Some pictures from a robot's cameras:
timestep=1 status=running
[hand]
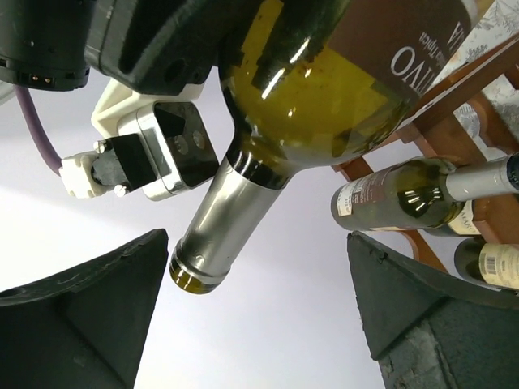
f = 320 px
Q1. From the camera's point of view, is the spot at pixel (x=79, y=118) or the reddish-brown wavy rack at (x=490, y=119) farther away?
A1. spot at pixel (x=79, y=118)

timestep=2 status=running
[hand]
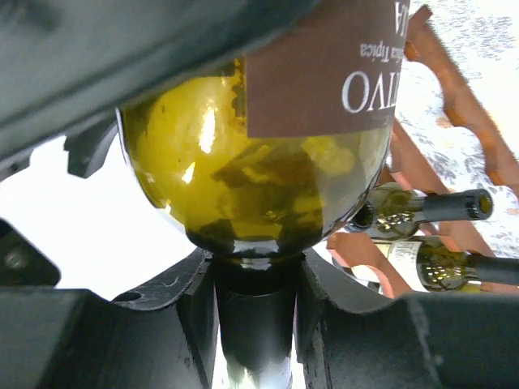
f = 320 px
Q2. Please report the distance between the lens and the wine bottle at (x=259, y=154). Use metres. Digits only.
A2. 0.067

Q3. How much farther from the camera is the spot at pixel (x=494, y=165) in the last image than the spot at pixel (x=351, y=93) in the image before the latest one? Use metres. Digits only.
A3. 0.286

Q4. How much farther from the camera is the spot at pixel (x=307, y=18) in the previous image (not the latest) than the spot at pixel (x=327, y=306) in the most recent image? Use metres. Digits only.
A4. 0.022

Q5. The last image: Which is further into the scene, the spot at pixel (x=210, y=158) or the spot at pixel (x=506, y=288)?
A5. spot at pixel (x=506, y=288)

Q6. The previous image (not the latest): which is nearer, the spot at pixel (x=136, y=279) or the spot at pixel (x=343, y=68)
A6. spot at pixel (x=343, y=68)

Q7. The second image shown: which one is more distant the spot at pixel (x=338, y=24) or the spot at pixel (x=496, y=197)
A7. spot at pixel (x=496, y=197)

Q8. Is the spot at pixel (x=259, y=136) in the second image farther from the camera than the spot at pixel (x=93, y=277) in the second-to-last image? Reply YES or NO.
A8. NO.

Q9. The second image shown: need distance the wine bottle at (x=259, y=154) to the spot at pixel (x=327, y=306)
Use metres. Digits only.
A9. 0.034

